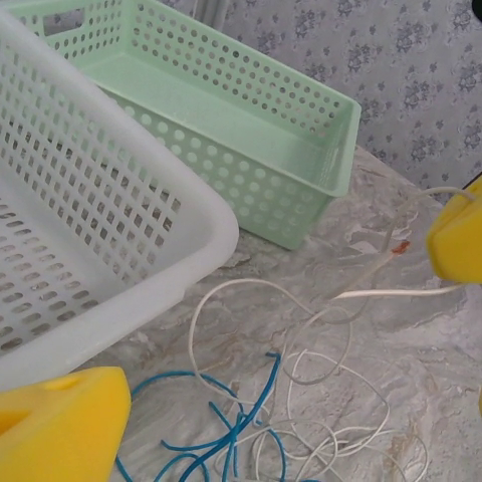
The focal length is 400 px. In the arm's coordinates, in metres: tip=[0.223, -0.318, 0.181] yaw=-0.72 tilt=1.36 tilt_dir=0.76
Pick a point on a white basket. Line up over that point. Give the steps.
White basket: at (93, 236)
Spot straight below the gripper: below the image
Gap right in the image ≈ -0.101 m
Gap up in the image ≈ 0.158 m
Image right, in the arm's axes = (cos(yaw), sin(yaw)) = (cos(-0.72), sin(-0.72)) = (0.752, -0.659)
Image up, in the arm's axes = (-sin(yaw), cos(yaw)) = (0.659, 0.752)
Move = gap right × image right + gap up × image up = -0.101 × (0.752, -0.659) + 0.158 × (0.659, 0.752) = (0.028, 0.185) m
Target = tip + move = (0.223, -0.318) + (0.028, 0.185) = (0.251, -0.133) m
Distance to move = √(0.028² + 0.185²) = 0.187 m
Lined up already (within 0.02 m)? 0.187 ≥ 0.02, so no
